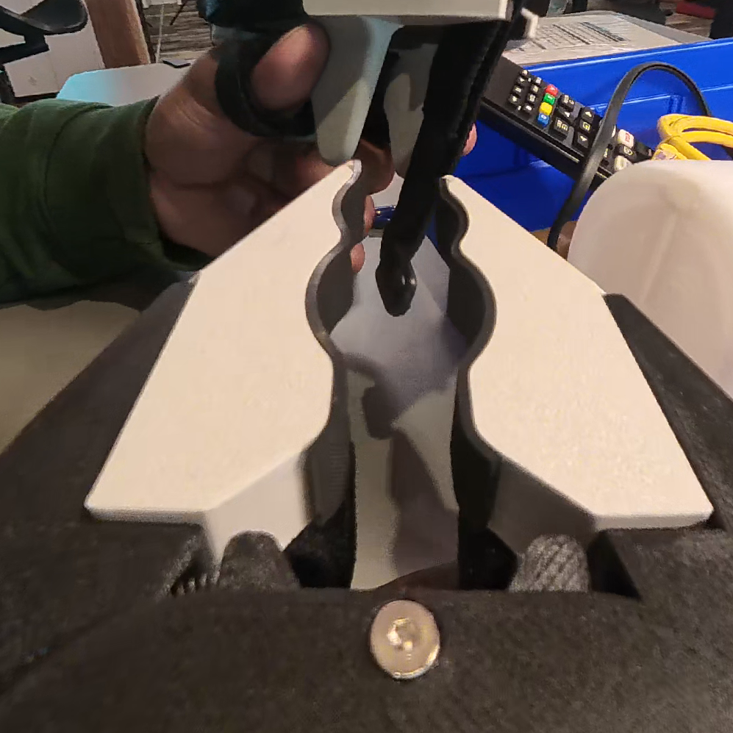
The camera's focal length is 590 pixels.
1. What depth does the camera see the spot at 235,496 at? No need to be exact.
3 inches
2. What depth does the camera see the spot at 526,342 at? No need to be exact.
3 inches
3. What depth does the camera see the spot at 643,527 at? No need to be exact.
3 inches
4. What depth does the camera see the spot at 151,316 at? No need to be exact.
4 inches
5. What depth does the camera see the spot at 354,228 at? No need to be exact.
5 inches
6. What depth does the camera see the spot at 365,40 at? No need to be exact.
6 inches
